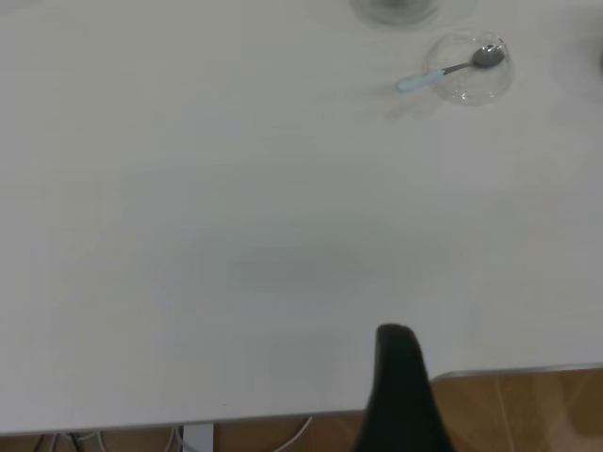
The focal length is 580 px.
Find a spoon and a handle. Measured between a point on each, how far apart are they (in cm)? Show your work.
Spoon: pixel (486, 56), depth ≈ 59.5 cm
Handle: pixel (409, 84), depth ≈ 58.1 cm
Gap in the image plane ≈ 8.7 cm
Depth gap = 59.5 − 58.1 = 1.4 cm
Straight-line distance = √(gap in the image plane² + depth gap²) = √(8.7² + 1.4²) = 8.8 cm
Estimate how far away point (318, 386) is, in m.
0.455
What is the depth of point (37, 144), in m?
0.548
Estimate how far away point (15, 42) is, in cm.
60.2
